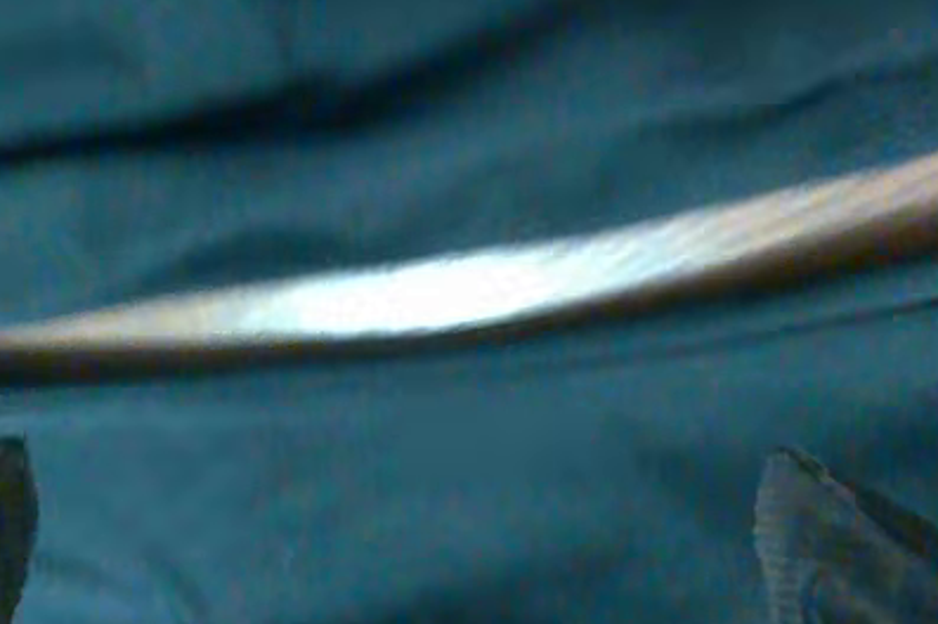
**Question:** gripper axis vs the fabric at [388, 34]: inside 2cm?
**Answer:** no

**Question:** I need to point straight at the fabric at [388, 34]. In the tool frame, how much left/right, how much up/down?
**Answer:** 0.1in left; 1.5in up

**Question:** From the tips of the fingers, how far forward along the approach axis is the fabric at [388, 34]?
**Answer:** 3.8in

